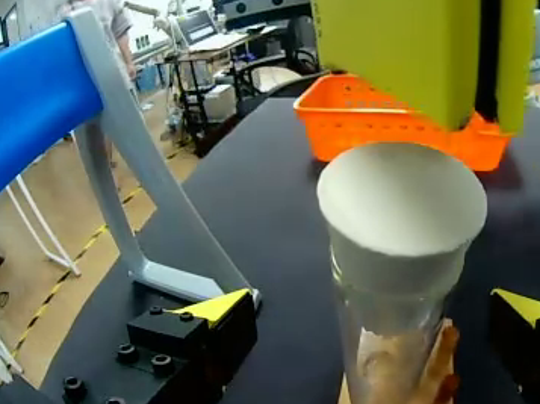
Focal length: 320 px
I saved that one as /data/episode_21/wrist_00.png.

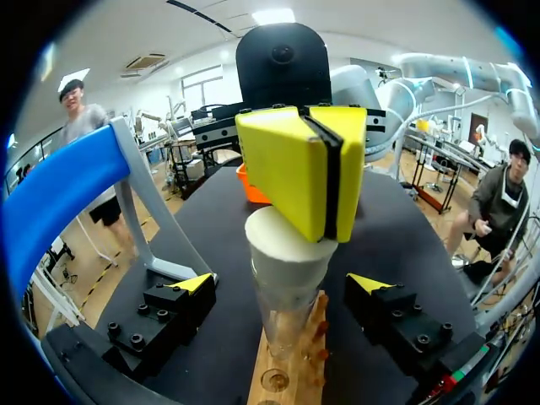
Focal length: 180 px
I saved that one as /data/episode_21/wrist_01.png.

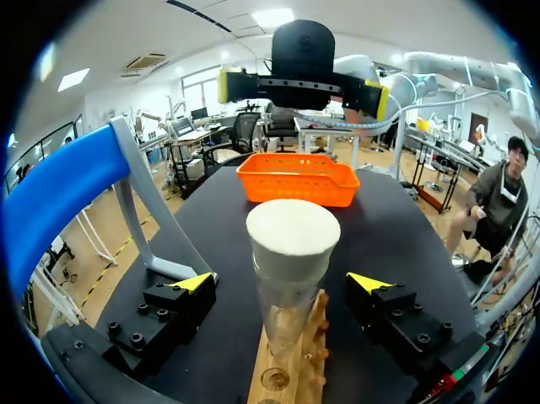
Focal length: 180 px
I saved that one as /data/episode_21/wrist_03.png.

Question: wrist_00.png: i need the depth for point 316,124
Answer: 0.411 m

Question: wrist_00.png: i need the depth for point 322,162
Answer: 0.454 m

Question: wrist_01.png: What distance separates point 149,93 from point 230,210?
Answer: 5.707 m

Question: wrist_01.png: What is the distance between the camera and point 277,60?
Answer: 0.096 m

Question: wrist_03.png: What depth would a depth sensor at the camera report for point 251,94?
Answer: 0.158 m

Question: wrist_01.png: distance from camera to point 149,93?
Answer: 3.259 m

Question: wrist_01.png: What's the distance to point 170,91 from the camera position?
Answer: 4.125 m

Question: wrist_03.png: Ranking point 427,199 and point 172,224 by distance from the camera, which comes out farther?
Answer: point 427,199

